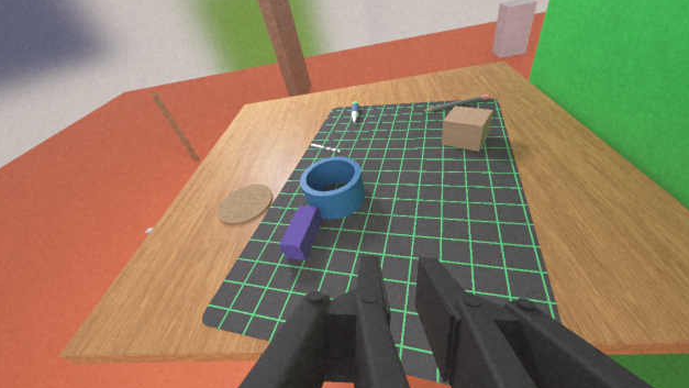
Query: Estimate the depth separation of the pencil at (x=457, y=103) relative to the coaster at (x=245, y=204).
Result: roughly 12 cm
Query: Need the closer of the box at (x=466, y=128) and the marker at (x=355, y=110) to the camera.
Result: the box
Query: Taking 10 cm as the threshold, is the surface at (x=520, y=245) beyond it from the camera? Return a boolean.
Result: true
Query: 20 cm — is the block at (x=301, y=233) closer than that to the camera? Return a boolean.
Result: false
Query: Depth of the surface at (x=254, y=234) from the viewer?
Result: roughly 42 cm
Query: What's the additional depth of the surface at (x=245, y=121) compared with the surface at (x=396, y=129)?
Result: roughly 18 cm
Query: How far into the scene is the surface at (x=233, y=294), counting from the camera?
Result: roughly 35 cm
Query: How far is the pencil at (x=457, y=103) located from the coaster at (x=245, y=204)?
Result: roughly 48 cm
